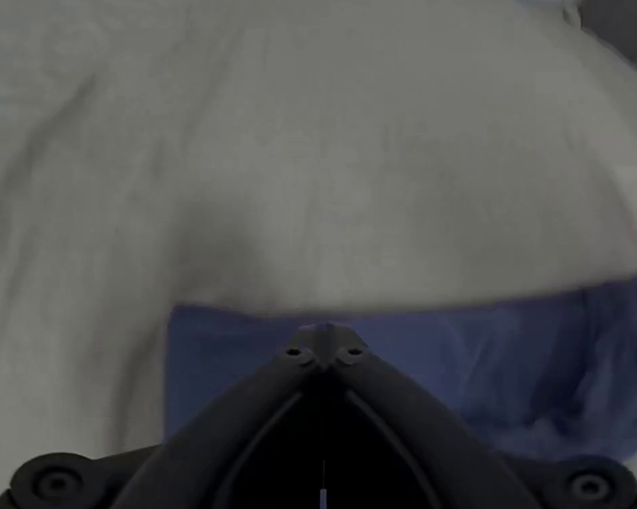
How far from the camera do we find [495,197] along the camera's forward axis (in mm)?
327

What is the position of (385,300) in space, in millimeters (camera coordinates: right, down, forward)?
(43, 30, 250)

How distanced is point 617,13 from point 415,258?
1.126 metres

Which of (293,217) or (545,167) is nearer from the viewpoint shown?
(293,217)

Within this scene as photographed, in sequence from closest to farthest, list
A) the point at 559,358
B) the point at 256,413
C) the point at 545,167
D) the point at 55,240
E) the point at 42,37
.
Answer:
the point at 256,413
the point at 55,240
the point at 559,358
the point at 42,37
the point at 545,167

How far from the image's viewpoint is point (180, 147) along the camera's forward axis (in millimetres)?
262

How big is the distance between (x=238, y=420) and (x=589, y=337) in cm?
28.5

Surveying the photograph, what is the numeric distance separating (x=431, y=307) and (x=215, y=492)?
8.67 inches

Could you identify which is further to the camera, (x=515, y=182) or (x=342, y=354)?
(x=515, y=182)

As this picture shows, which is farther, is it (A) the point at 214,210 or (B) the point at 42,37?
(B) the point at 42,37

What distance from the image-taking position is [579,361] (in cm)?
23.8

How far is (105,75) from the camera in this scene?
0.273 meters

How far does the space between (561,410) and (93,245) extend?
1.037 feet

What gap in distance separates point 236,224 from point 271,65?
0.611 feet

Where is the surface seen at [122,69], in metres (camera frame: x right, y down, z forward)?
(-0.175, -0.153, 0.281)

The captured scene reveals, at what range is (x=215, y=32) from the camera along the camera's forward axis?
342 millimetres

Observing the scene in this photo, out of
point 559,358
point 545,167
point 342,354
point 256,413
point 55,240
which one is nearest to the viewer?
point 256,413

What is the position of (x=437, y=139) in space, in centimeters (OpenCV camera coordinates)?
(11.6, -10.8, 34.8)

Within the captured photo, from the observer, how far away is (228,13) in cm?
36.9

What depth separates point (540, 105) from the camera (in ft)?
1.473

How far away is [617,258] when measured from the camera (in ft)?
1.087

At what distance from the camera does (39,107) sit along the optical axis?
24.0 cm

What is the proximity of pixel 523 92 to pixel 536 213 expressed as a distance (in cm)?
23.4
